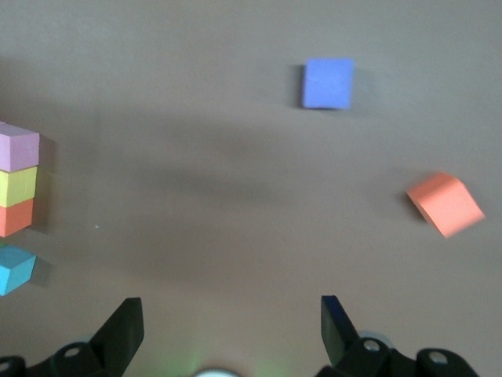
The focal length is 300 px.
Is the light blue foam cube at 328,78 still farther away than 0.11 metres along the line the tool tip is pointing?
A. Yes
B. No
A
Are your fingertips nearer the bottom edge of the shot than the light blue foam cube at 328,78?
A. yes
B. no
A
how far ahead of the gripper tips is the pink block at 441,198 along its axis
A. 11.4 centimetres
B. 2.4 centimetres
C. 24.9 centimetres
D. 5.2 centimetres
C
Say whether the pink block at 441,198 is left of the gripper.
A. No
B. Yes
A
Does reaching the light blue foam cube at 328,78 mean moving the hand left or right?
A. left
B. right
B
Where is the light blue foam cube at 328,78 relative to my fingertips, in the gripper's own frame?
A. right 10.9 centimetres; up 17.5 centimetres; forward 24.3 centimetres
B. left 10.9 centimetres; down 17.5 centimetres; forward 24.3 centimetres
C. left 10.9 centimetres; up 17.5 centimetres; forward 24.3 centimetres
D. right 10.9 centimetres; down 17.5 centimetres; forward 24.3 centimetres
A
